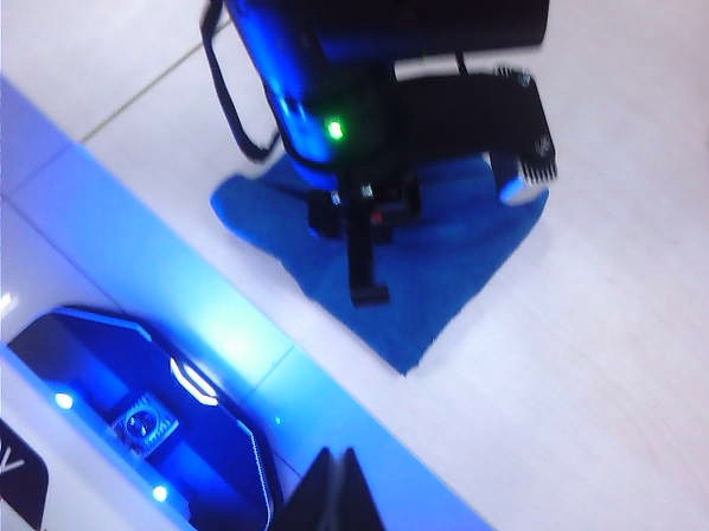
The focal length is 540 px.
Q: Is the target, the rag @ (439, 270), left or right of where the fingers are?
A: right
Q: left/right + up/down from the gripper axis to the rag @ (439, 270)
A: 3.9 centimetres to the right and 11.5 centimetres down
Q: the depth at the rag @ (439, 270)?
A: 34.9 centimetres
